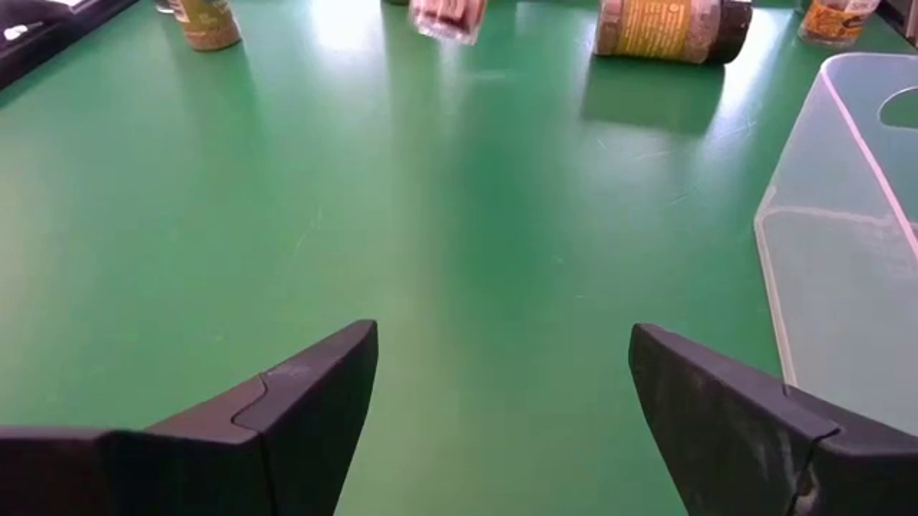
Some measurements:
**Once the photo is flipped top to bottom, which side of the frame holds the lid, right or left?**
right

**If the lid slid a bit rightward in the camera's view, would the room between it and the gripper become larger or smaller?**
larger

